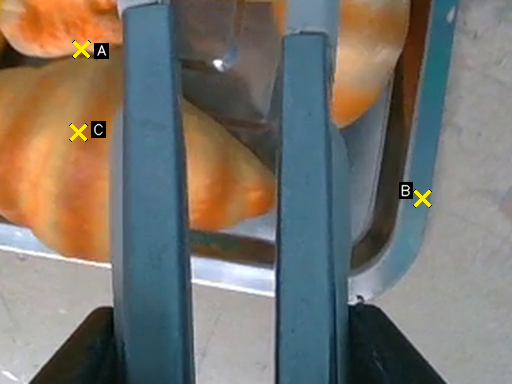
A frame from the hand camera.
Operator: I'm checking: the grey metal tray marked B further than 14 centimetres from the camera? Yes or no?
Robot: Yes.
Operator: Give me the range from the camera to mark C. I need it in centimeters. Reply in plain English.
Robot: 23.4 centimetres.
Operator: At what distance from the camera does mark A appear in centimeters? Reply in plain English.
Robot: The camera is 24.8 centimetres from mark A.
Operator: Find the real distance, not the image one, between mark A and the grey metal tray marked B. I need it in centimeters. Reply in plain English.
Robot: Close to 14.7 centimetres.
